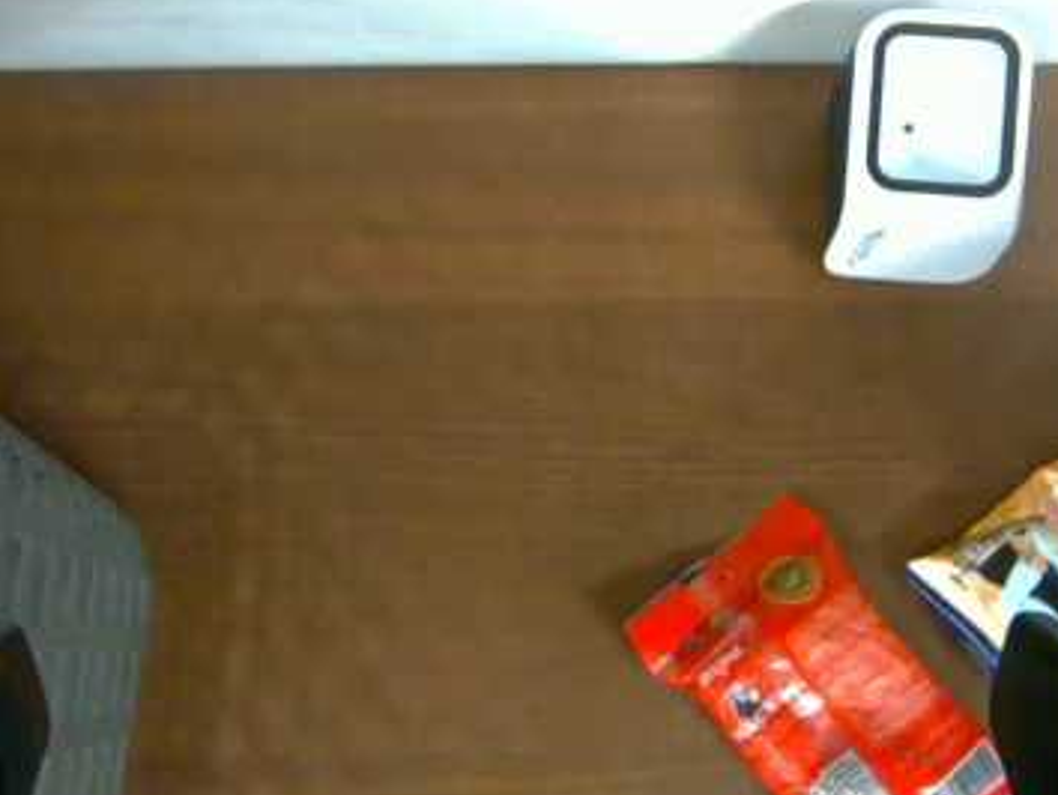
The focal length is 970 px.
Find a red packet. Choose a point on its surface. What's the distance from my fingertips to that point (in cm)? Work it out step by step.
Where the fingertips would meet: pixel (516, 674), depth ~ 9.5 cm
Red packet: pixel (766, 638), depth ~ 45.4 cm
Forward = object depth - fingertip depth = 45.4 - 9.5 = 35.9 cm
Right of the fingertips ~ 11.4 cm
Down from the fingertips ~ 11.0 cm
Straight-line distance = sqrt(forward**2 + right**2 + down**2) = sqrt(35.9**2 + 11.4**2 + 11.0**2) = 39.2 cm
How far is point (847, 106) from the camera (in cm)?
52.0
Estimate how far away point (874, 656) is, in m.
0.449
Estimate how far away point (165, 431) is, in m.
0.524
